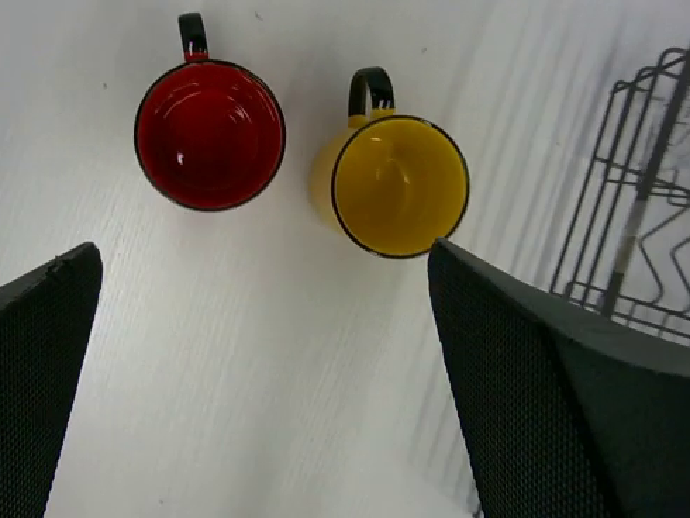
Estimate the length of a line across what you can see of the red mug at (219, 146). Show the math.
Actual size ≈ 8.8 cm
Endpoints: (157, 80), (261, 190)
Size in pixels = √((261 - 157)² + (190 - 80)²) = 151 px
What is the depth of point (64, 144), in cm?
39.3
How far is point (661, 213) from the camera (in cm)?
44.4
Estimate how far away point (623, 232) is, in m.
0.44
